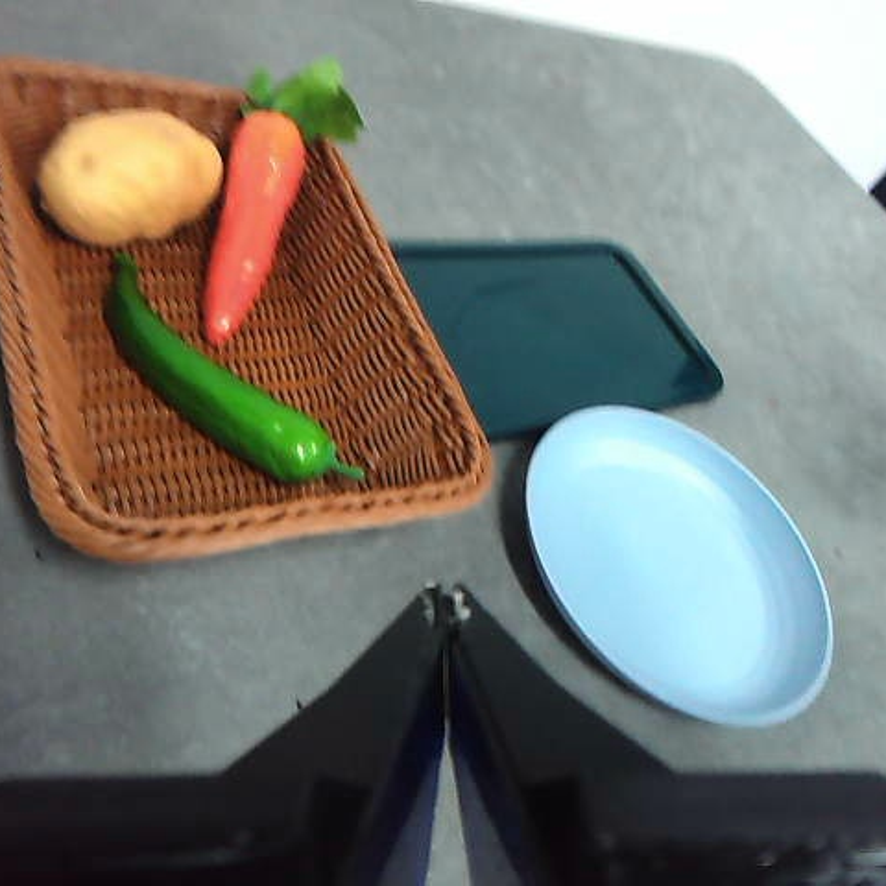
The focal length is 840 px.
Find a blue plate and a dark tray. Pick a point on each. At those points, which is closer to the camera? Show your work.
Blue plate: at (676, 560), depth ≈ 49.6 cm
Dark tray: at (552, 333), depth ≈ 57.0 cm
Depths: 49.6 < 57.0
Closer: blue plate
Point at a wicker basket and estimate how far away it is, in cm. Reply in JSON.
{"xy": [65, 484], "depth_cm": 29.9}
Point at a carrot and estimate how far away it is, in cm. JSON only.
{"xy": [250, 216], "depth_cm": 43.9}
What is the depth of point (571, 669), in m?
0.419
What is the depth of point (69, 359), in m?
0.382
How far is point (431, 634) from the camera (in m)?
0.111
